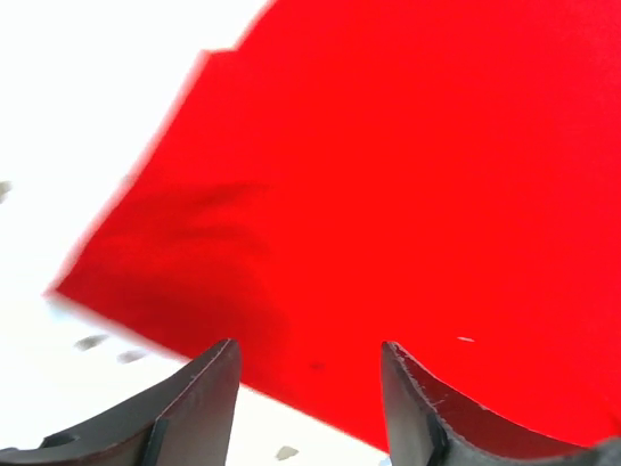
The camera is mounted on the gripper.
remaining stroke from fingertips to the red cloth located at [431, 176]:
4.4 in.
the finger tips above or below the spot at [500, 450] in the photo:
Above.
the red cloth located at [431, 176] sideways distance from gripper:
Right: 2.4 in.
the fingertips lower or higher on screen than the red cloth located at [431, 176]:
Lower.
